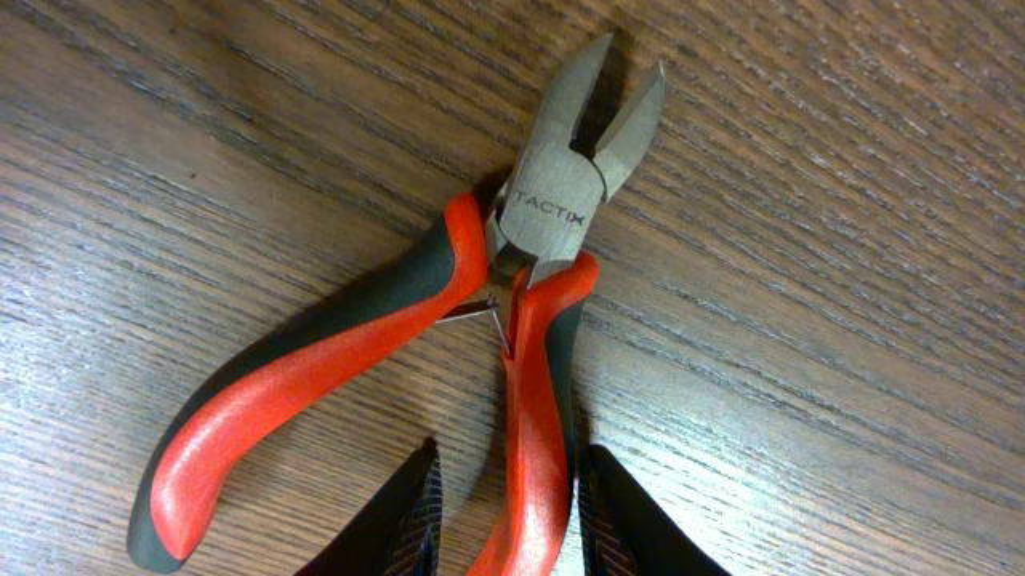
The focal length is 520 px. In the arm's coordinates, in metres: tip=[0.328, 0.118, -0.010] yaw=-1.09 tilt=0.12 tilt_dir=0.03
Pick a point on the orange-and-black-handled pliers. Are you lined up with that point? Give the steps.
Orange-and-black-handled pliers: at (305, 360)
Where the gripper would land: (508, 473)
Error right in the picture ~ -0.032 m
Error up in the picture ~ 0.026 m
Picture right, in the arm's axes = (cos(yaw), sin(yaw)) = (cos(-1.09), sin(-1.09)) = (0.462, -0.887)
Picture up, in the arm's axes = (-sin(yaw), cos(yaw)) = (0.887, 0.462)
Move = error right * picture right + error up * picture up = -0.032 * (0.462, -0.887) + 0.026 * (0.887, 0.462) = (0.008, 0.040) m
Goal = tip + move = (0.328, 0.118) + (0.008, 0.040) = (0.336, 0.158) m
Distance to move = sqrt(0.008**2 + 0.040**2) = 0.041 m
Lined up (within 0.02 m)? 0.041 >= 0.02, so no
